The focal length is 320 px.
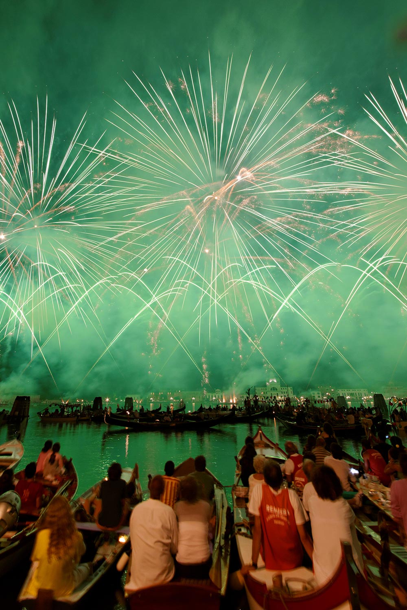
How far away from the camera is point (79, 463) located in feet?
64.2

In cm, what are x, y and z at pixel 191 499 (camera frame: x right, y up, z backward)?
(-16, -251, -407)

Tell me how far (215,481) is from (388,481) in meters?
4.28

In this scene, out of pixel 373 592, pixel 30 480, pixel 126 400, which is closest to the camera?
pixel 373 592

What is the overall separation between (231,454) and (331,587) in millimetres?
21673

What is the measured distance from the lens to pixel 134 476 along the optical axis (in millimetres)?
8797

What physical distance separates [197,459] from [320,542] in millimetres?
3801

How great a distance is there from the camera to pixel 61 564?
379 cm

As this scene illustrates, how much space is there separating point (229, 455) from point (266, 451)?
10208 millimetres

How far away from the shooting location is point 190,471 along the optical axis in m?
8.97

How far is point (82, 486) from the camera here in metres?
14.0

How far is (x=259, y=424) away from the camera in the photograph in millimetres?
53812

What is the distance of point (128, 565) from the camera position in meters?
4.11

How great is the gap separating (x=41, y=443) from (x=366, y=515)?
29.9 meters

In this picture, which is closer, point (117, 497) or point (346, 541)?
point (346, 541)

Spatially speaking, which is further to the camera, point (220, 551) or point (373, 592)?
point (220, 551)

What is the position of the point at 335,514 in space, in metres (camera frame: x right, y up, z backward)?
(1.38, -2.19, -3.30)

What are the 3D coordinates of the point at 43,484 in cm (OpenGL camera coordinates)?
(-421, -473, -830)

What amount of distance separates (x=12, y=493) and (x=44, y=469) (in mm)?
2971

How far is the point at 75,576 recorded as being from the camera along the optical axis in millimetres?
4164

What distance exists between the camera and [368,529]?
5.75 m

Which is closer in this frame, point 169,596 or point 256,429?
point 169,596

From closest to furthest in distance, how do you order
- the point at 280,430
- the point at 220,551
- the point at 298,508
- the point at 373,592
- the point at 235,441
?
the point at 373,592
the point at 298,508
the point at 220,551
the point at 235,441
the point at 280,430
